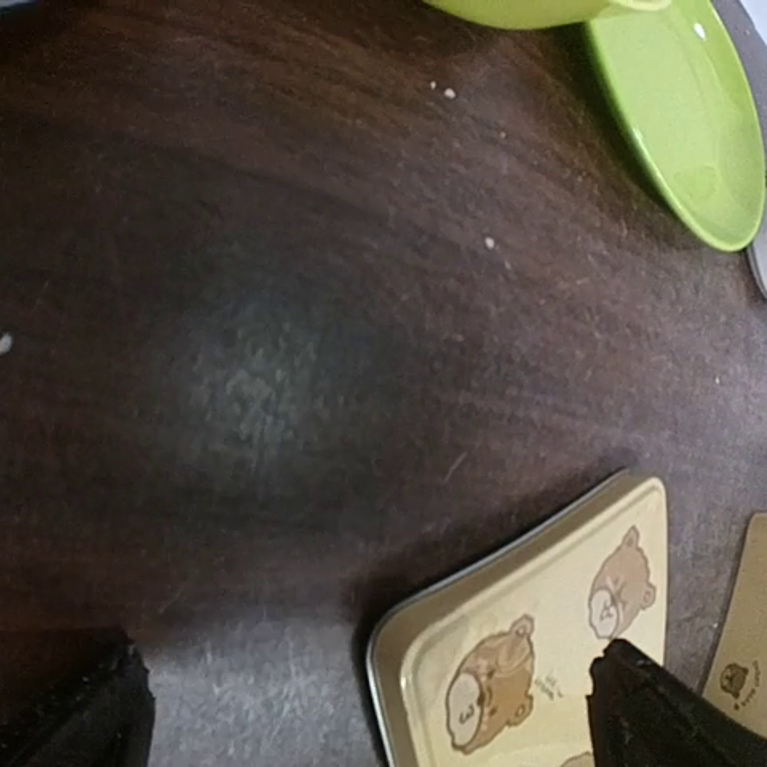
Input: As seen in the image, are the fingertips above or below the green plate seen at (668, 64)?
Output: below
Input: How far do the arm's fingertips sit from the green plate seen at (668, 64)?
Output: 25 cm
